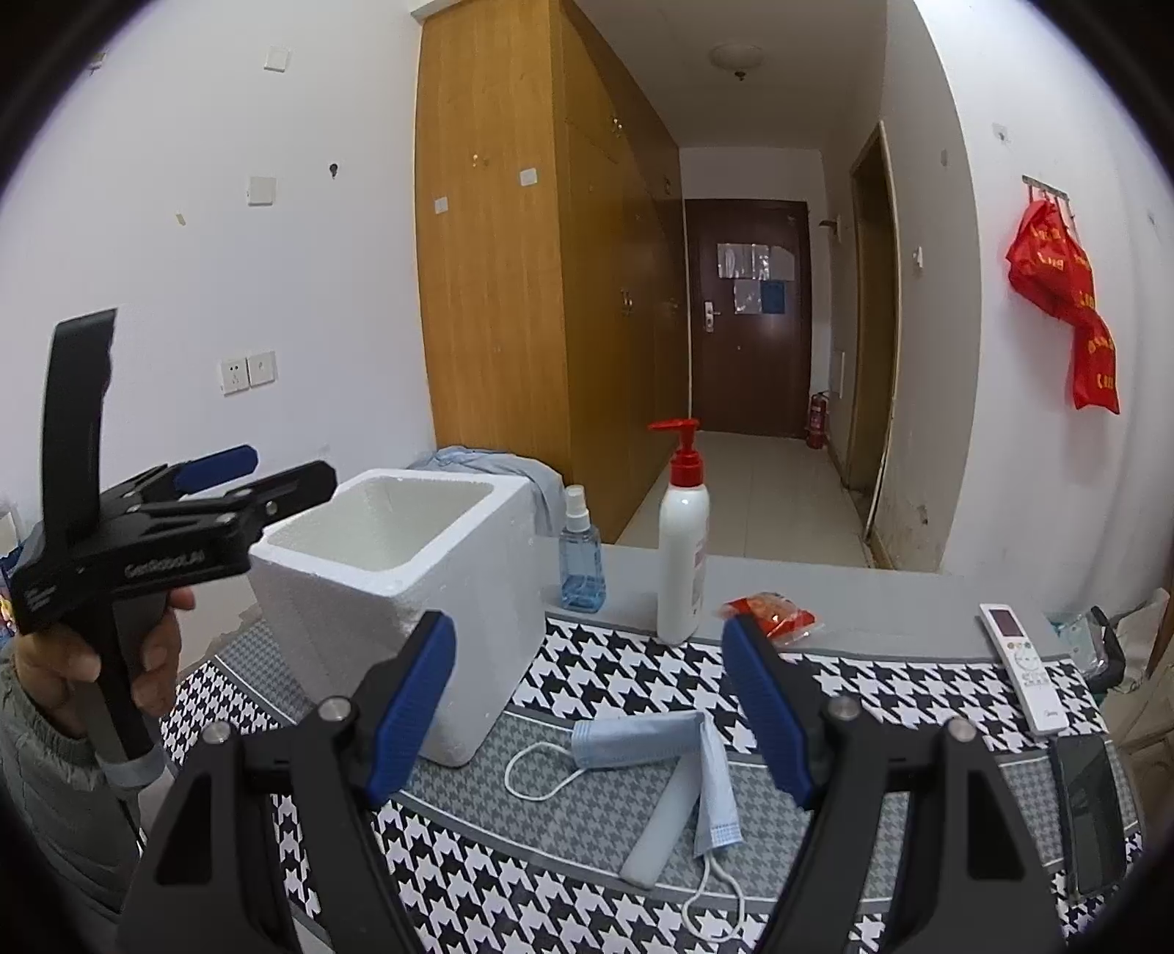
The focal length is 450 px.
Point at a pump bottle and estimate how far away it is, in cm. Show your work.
Position in the image: (683, 564)
Edges: (659, 531), (708, 529)
Size in the image = sqrt((708 - 659)**2 + (531 - 529)**2) = 49 px
Real size ~ 4.1 cm
Depth = focal length * real size / size in the image = 450 * 4.1 / 49 = 37.7 cm
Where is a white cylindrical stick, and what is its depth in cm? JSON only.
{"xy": [661, 829], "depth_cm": 21.6}
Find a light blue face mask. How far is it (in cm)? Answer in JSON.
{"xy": [661, 740], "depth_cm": 25.7}
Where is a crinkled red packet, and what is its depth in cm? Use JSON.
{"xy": [770, 612], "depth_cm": 38.4}
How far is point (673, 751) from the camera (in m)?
0.265
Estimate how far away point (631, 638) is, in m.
0.406
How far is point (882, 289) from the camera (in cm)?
196.7
